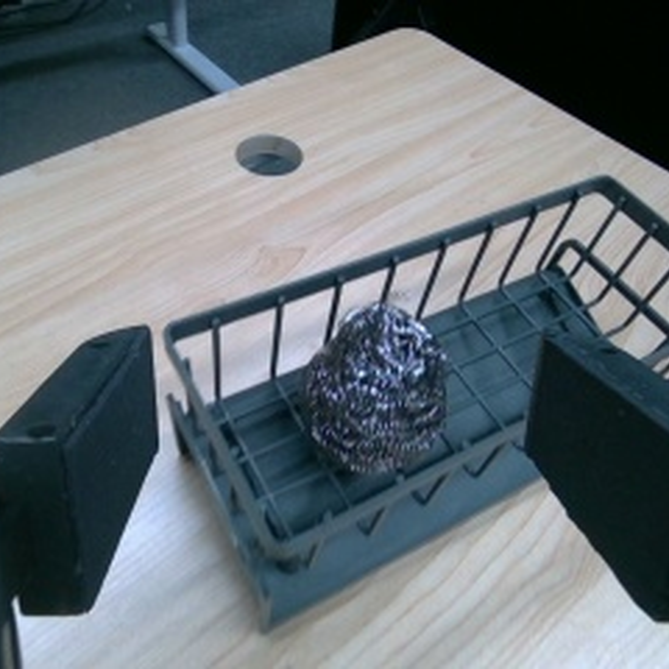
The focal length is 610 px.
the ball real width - 2.4 inches
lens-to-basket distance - 10.4 inches
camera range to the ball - 8.3 inches
